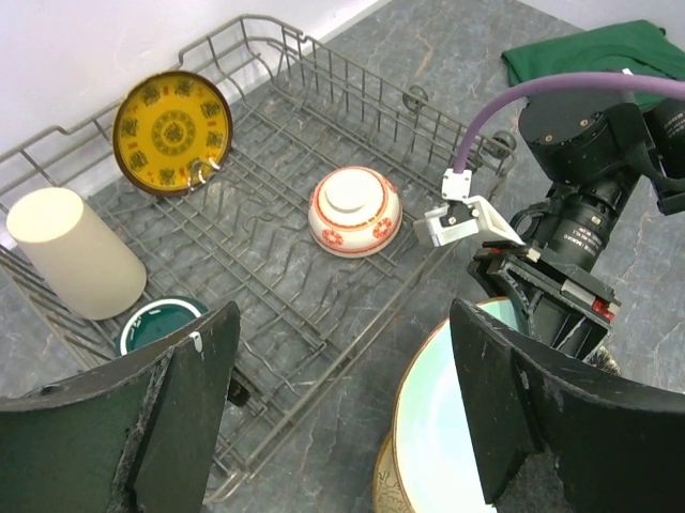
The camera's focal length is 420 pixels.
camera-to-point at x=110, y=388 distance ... 2.9 inches
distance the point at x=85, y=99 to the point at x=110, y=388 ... 21.6 inches
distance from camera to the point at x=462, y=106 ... 24.5 inches
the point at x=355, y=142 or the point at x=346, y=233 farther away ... the point at x=355, y=142
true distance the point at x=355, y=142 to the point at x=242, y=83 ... 8.0 inches
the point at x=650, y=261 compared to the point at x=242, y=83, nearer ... the point at x=650, y=261
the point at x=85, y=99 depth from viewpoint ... 19.7 inches
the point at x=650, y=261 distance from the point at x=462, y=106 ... 12.7 inches
